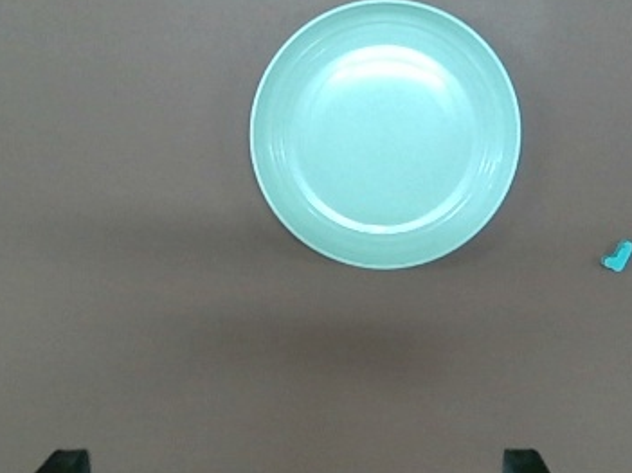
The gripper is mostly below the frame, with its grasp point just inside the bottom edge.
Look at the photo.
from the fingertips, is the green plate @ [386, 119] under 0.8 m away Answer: Yes.
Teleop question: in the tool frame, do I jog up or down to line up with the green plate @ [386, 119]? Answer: Up.
